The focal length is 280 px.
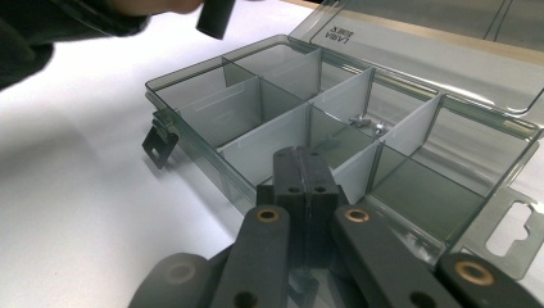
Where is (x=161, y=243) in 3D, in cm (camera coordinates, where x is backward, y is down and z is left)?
(-14.5, 4.7, 5.8)

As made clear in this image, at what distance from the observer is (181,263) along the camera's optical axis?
5.6 centimetres

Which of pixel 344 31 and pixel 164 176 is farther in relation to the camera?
pixel 344 31

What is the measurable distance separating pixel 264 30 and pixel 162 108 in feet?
0.839

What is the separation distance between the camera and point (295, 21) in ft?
1.312

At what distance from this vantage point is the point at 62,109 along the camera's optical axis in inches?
9.88

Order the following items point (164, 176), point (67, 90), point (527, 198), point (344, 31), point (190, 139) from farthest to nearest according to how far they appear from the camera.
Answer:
point (344, 31)
point (67, 90)
point (164, 176)
point (190, 139)
point (527, 198)

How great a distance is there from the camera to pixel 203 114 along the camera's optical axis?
17.7 cm

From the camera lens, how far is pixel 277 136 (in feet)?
0.523

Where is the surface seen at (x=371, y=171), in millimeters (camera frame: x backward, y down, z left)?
(-144, 9, -52)

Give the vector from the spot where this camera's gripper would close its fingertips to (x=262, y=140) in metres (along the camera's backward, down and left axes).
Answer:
(-0.039, -0.014, 0.014)

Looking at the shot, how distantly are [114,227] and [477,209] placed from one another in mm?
172

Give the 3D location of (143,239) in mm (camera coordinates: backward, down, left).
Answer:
(-147, 46, 68)

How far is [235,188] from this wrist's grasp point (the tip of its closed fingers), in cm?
3.2

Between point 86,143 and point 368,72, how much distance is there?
21.3 centimetres

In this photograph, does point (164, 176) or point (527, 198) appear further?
point (164, 176)

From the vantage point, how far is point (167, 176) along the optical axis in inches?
7.13

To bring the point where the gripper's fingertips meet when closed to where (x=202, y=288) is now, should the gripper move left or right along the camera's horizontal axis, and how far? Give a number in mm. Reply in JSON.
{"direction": "left", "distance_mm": 21}

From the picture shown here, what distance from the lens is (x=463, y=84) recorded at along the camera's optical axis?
24.8 centimetres

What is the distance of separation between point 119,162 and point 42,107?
13.2 cm

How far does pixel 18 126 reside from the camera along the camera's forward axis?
23.3 centimetres

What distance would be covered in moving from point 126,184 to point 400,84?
18.9cm

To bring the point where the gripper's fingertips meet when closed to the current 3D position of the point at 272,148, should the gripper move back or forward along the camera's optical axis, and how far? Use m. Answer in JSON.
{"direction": "forward", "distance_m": 0.050}

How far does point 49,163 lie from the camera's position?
0.644 ft

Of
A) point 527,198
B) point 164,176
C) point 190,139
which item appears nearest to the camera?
point 527,198

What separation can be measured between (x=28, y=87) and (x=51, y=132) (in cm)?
10.8

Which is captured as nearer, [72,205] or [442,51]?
[72,205]
